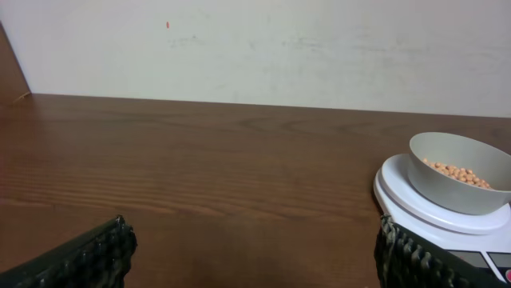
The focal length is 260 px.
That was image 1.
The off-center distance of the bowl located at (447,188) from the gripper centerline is 0.20 m right.
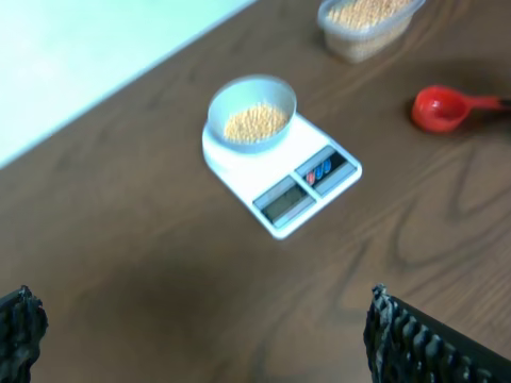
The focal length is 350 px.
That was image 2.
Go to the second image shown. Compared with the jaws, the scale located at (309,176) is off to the right.
